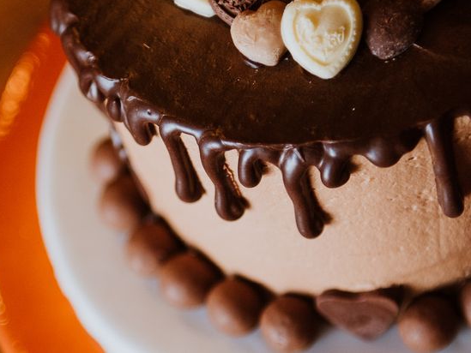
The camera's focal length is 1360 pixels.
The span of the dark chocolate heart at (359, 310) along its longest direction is 29 mm.
